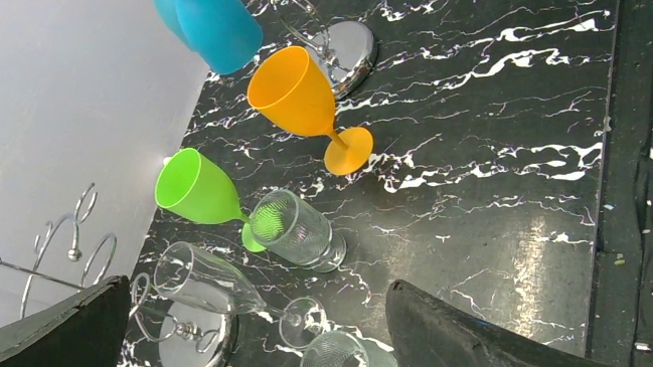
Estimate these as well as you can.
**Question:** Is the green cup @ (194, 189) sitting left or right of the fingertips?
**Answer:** Looks like left.

